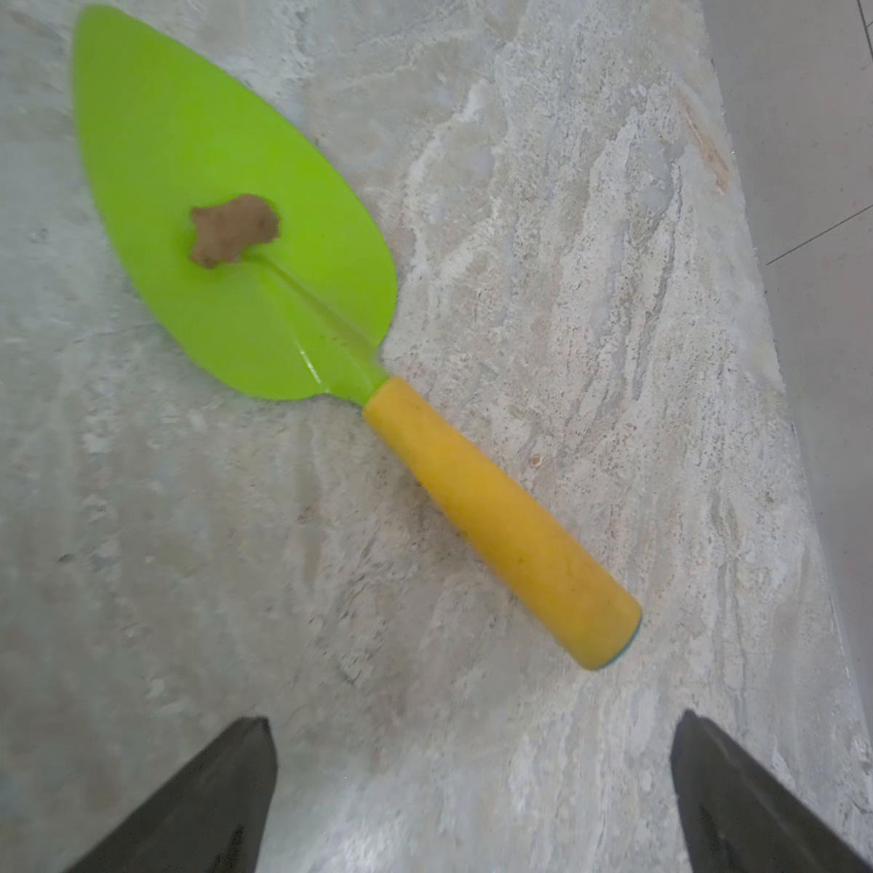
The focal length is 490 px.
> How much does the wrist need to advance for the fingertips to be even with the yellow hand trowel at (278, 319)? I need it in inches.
3.1 in from the fingertips.
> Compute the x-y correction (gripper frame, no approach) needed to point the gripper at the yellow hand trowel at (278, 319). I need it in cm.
It's 5.6 cm left and 5.8 cm up.
